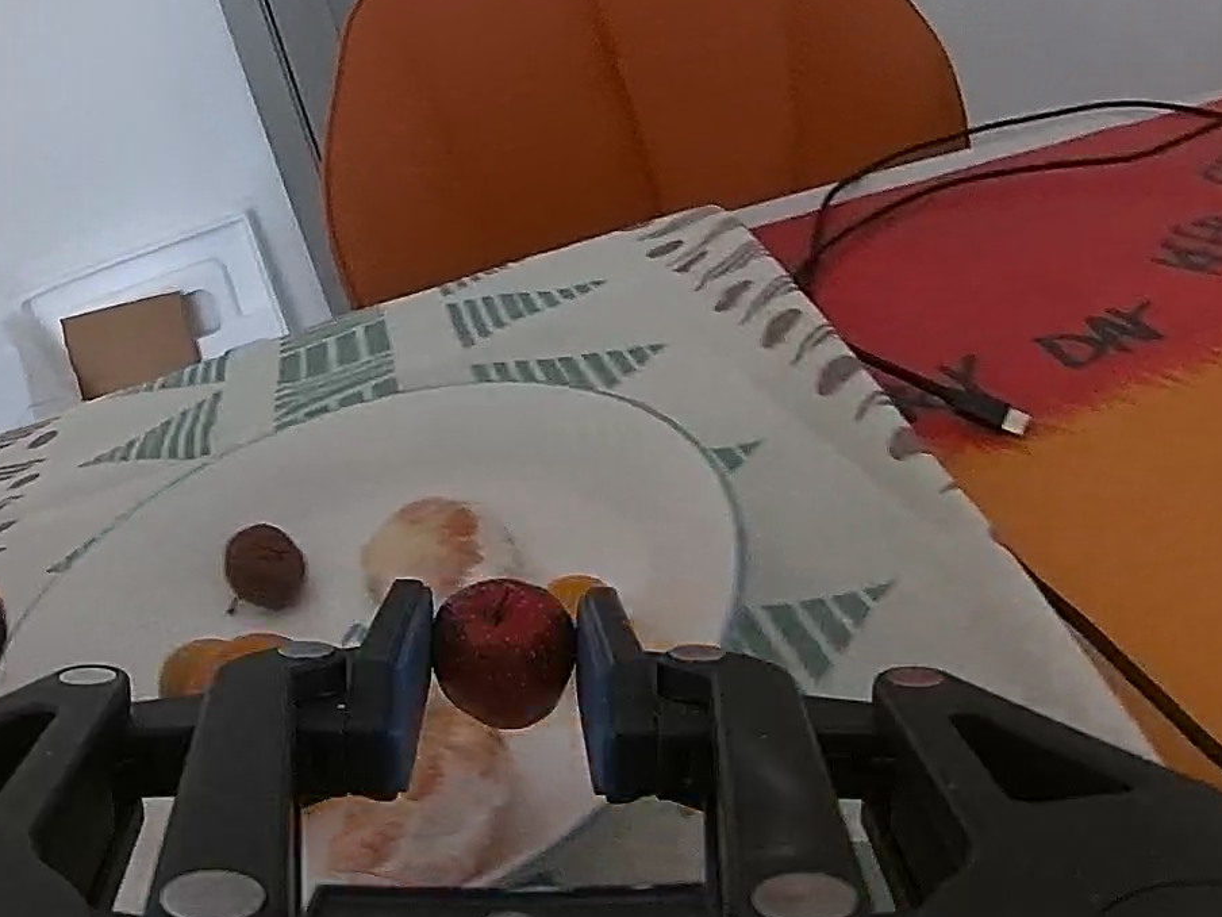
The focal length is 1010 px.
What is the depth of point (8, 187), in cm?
160.5
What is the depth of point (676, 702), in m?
0.099
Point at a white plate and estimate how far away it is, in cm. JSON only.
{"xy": [599, 488], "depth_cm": 27.4}
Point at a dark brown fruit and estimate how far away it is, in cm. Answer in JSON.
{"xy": [268, 568], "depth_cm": 29.4}
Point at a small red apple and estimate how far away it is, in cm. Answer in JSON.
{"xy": [500, 641], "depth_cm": 12.4}
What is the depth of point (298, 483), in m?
0.322
